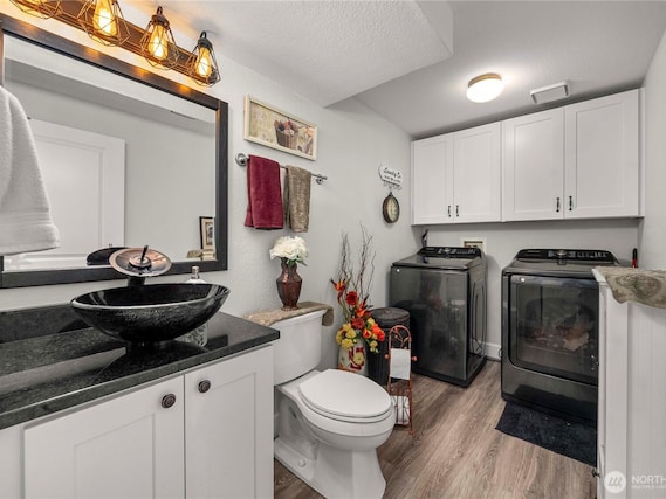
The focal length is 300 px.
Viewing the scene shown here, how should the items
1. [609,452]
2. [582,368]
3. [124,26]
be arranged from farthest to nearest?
[582,368], [124,26], [609,452]

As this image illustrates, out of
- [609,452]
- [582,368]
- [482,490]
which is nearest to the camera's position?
[609,452]

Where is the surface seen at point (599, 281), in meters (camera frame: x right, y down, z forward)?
(1.04, 0.12, 1.14)

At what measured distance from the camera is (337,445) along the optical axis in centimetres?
135

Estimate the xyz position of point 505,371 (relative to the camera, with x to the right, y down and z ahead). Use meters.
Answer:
(1.30, 0.92, 2.22)

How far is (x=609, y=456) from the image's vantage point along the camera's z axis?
0.96 metres

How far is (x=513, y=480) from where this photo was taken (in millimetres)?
1497

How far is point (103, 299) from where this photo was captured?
1.11 metres

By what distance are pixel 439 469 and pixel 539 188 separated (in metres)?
2.19

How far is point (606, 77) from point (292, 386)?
287 centimetres

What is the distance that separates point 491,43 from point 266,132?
1.40m

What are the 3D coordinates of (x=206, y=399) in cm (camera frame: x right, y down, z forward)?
(-39, 47, 93)

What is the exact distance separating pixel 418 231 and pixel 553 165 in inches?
52.3

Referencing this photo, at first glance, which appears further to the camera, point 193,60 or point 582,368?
point 582,368

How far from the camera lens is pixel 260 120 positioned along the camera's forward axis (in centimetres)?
175

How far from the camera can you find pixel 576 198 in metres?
2.28

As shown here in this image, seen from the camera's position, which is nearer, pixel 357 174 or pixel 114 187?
pixel 114 187

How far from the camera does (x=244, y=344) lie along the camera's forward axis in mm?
1023

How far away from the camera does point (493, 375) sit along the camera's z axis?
8.58 feet

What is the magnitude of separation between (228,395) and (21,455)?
0.47 meters

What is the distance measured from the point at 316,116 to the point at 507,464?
2.42 m

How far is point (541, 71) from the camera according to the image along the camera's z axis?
6.44ft
